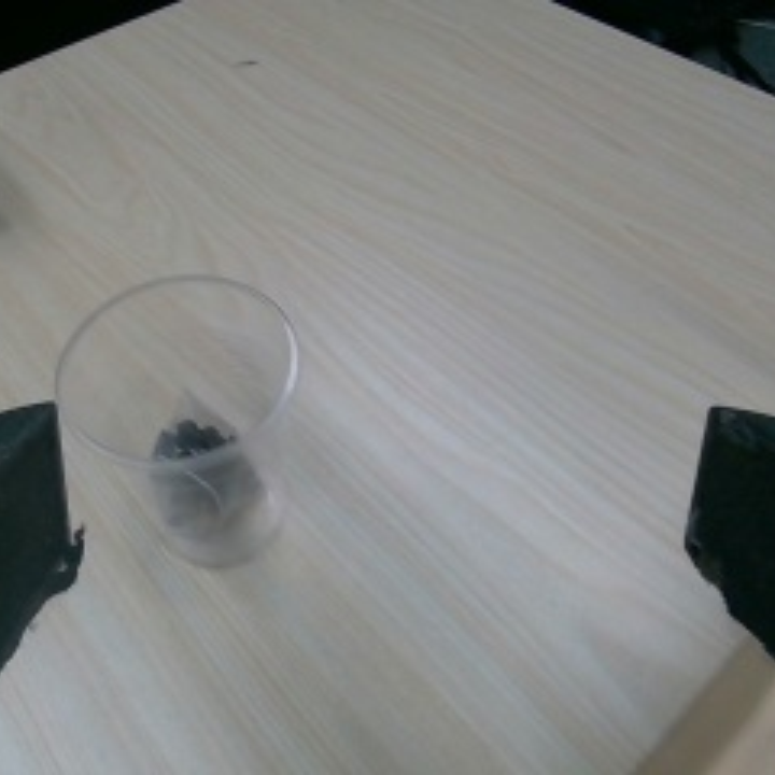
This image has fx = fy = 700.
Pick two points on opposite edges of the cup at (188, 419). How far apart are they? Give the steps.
True span ≈ 6.7 cm
Edge pixels: (124, 475), (293, 330)
Apparent span = sqrt((293 - 124)^2 + (475 - 330)^2) = 223 px
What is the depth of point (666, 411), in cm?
29.5
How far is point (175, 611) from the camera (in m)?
0.253
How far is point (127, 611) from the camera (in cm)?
25.3
